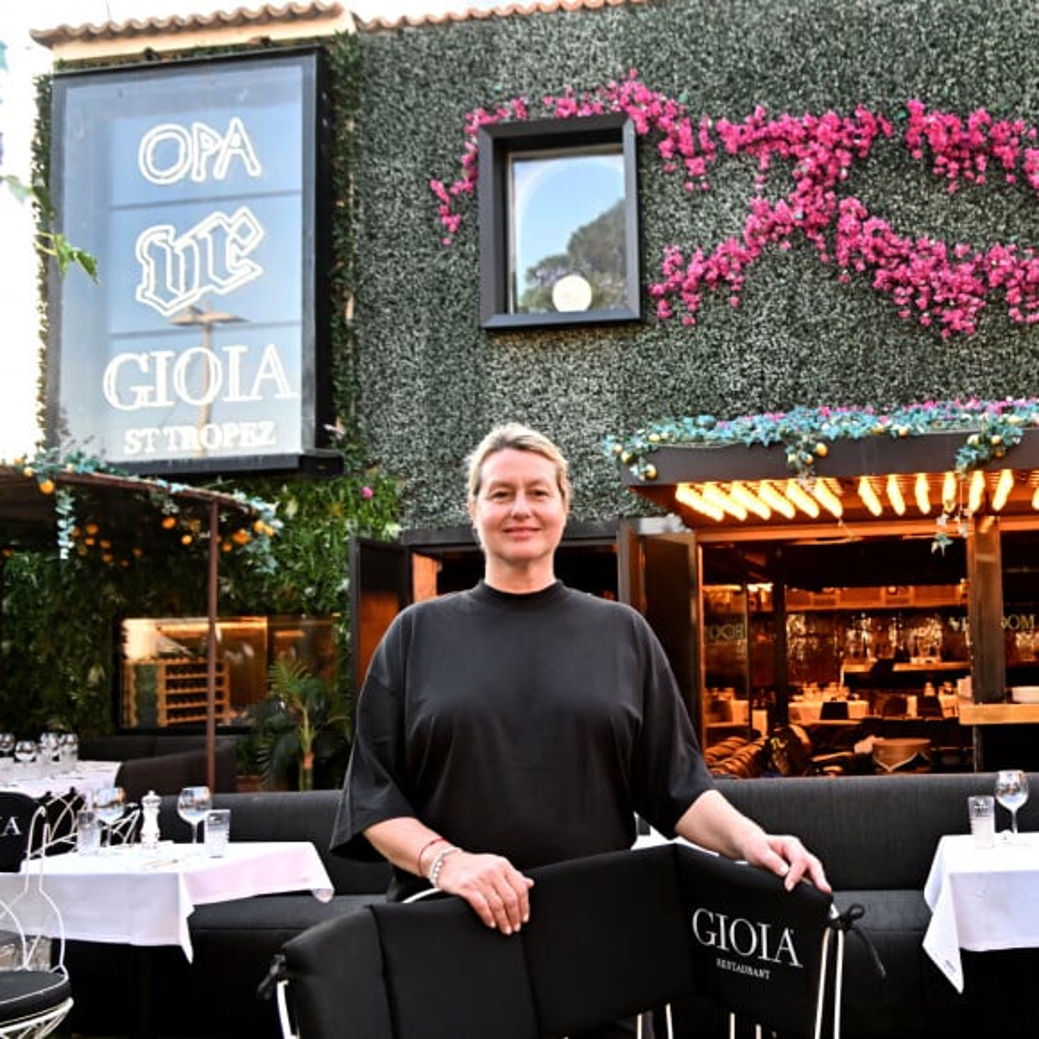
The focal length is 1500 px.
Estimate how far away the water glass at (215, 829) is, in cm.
561.3
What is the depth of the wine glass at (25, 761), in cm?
875.8
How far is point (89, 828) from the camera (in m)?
5.60
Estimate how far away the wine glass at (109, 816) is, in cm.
565.2
